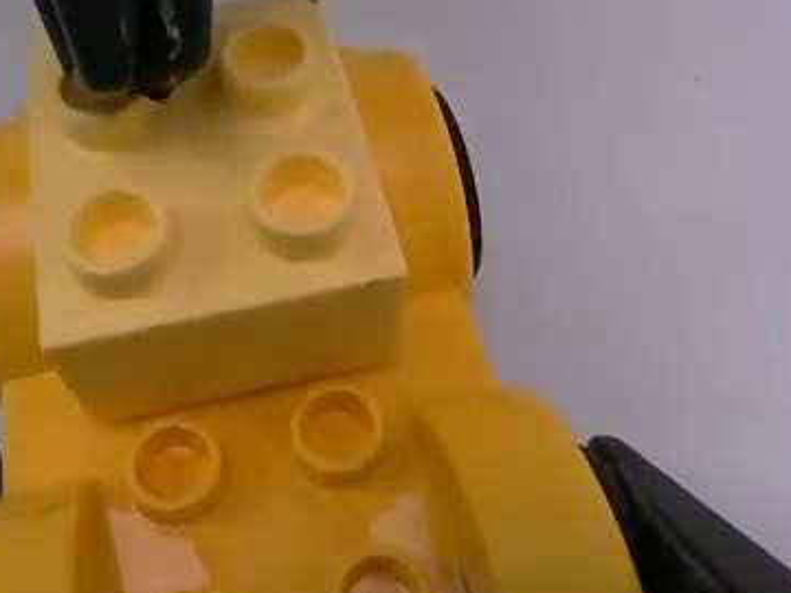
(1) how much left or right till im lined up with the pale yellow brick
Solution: 9 mm left
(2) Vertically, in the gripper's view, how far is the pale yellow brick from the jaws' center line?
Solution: 34 mm up
